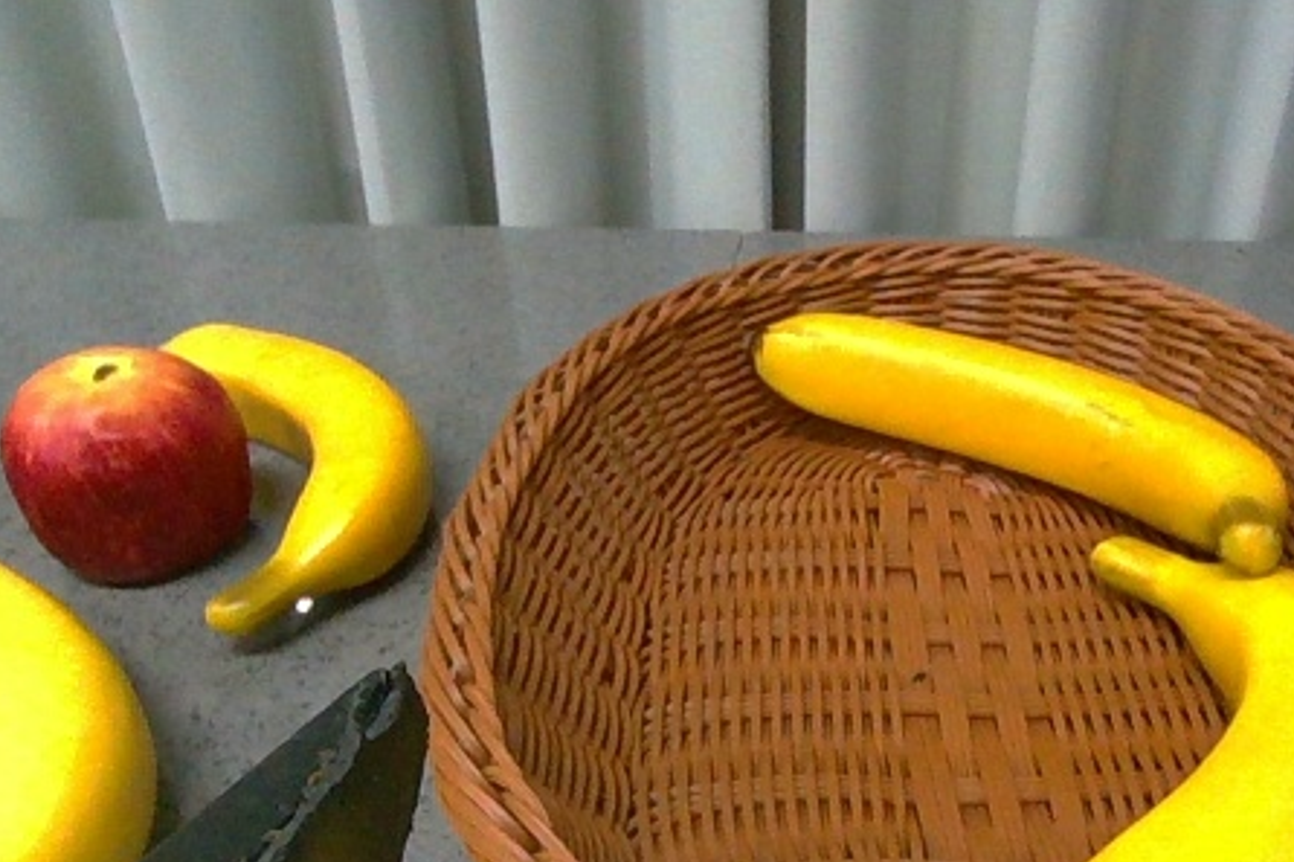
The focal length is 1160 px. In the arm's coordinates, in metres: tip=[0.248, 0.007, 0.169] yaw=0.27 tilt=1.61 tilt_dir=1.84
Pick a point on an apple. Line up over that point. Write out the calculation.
Apple: pixel (123, 462)
Spot straight below the gripper: below the image
Offset right in the image ≈ -0.200 m
Offset up in the image ≈ 0.217 m
Image right, in the arm's axes = (cos(yaw), sin(yaw)) = (cos(0.27), sin(0.27)) = (0.964, 0.267)
Image up, in the arm's axes = (-sin(yaw), cos(yaw)) = (-0.267, 0.964)
Move = offset right · image right + offset up · image up = -0.200 · (0.964, 0.267) + 0.217 · (-0.267, 0.964) = (-0.251, 0.156) m
Target = tip + move = (0.248, 0.007) + (-0.251, 0.156) = (-0.003, 0.163) m
Distance to move = √((-0.251)² + 0.156²) = 0.296 m
Lined up to begin with (within 0.02 m)? 0.296 ≥ 0.02, so no
